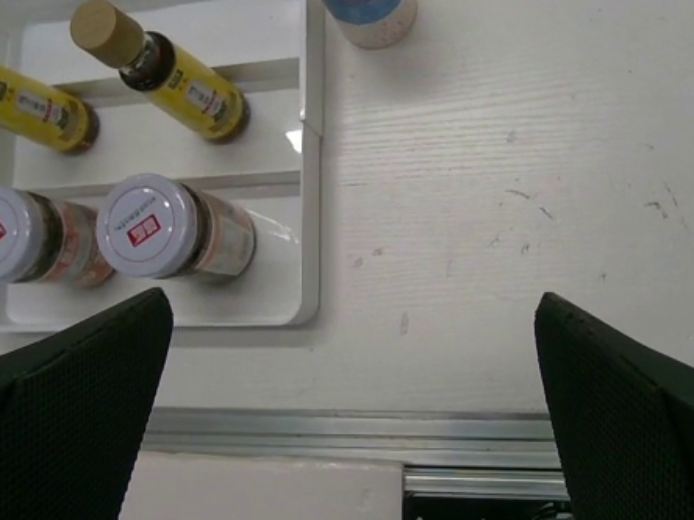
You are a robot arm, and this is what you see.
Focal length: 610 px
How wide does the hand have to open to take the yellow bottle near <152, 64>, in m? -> 0.034 m
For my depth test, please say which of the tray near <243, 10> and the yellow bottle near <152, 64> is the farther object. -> the tray
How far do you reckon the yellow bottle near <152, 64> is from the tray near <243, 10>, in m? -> 0.145 m
